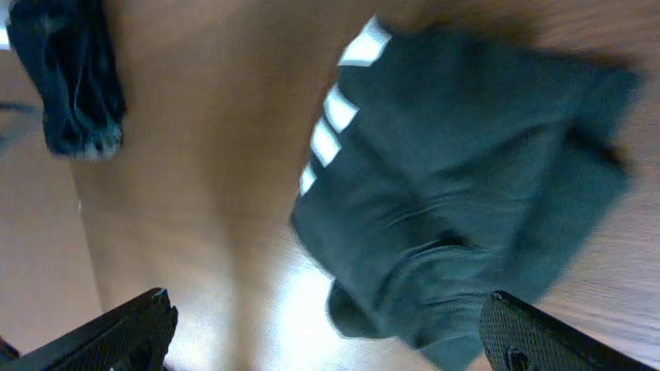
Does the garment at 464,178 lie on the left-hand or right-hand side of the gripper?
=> Right.
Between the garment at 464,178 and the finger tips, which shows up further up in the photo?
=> The garment at 464,178.
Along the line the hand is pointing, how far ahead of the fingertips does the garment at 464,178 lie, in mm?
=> 95 millimeters.
